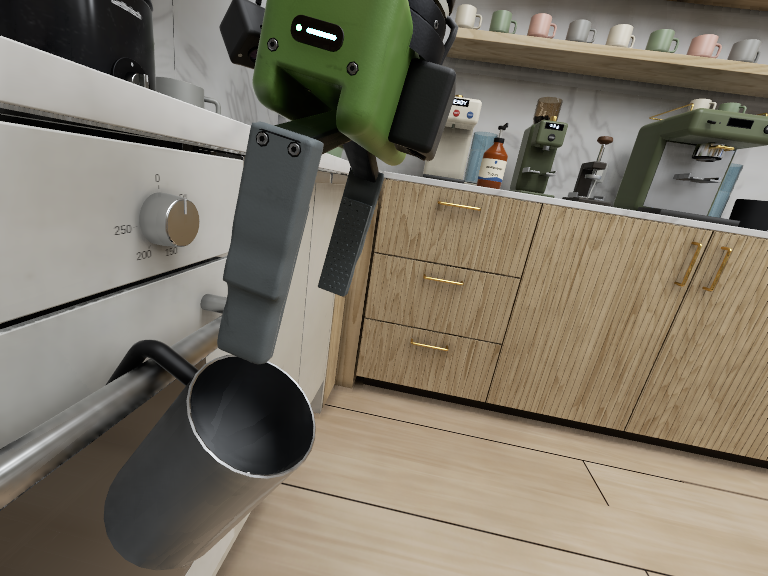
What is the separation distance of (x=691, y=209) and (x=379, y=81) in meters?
1.715

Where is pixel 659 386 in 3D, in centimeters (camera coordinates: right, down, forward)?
(104.1, 37.2, 126.0)

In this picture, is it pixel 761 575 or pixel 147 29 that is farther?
pixel 761 575

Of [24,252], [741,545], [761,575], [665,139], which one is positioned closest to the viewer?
[24,252]

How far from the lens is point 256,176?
0.118 metres

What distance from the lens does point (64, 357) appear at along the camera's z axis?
214 millimetres

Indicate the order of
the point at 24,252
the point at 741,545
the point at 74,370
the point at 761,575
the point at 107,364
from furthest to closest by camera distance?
the point at 741,545 > the point at 761,575 > the point at 107,364 > the point at 74,370 > the point at 24,252

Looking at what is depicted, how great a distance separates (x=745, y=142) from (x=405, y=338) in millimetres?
1350

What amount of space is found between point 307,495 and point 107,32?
3.567 ft

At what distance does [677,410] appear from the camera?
1.277 meters

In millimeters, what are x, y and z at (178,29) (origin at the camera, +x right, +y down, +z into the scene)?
(-617, -776, 1000)

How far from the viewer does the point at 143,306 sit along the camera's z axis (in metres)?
0.271

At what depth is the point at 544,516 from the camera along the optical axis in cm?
100.1

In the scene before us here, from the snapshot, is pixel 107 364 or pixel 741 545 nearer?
pixel 107 364

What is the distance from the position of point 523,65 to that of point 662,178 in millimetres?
762

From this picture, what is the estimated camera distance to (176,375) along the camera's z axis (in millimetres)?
217

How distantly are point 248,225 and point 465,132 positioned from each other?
141.8 centimetres

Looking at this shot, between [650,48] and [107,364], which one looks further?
[650,48]

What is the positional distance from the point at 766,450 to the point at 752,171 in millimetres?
1192

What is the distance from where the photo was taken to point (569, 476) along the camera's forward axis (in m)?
1.168

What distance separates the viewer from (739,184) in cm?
153.2

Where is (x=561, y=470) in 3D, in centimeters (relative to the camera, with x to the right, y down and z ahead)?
(63.3, 65.1, 118.9)

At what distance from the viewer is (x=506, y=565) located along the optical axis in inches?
33.42
